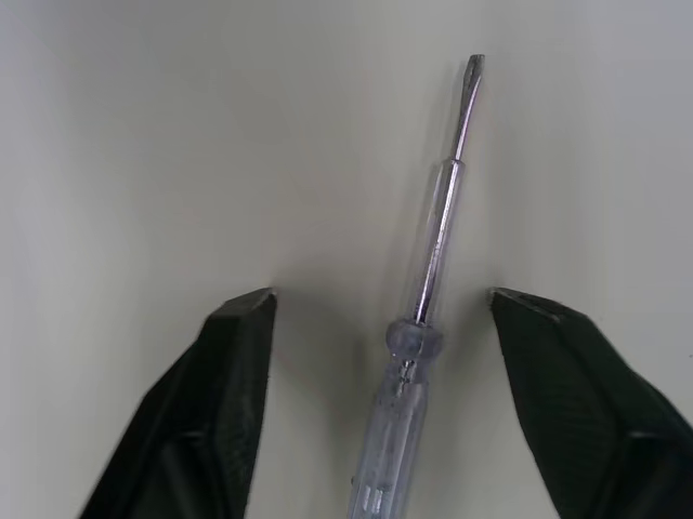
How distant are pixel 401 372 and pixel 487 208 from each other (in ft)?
0.139

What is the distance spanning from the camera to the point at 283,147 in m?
0.097

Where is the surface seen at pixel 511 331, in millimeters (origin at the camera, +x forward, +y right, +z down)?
(95, 36, 16)

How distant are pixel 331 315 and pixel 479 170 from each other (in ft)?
0.155

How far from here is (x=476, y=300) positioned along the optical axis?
9.9 cm

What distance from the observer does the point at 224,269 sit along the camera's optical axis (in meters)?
0.099

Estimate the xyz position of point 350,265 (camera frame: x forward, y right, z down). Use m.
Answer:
(0.099, 0.000, 0.002)

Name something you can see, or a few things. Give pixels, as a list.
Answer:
- clear-handled screwdriver [433, 260]

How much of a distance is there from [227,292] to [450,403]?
2.31 inches

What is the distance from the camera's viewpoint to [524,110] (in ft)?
0.313

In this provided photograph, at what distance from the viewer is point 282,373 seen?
0.332ft

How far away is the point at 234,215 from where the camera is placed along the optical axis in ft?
0.322

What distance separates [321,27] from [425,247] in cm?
5.5

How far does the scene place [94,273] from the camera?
0.327ft

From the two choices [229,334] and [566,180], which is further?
[566,180]

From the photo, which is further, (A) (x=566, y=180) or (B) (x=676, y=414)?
(A) (x=566, y=180)

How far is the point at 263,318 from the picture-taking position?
92 millimetres
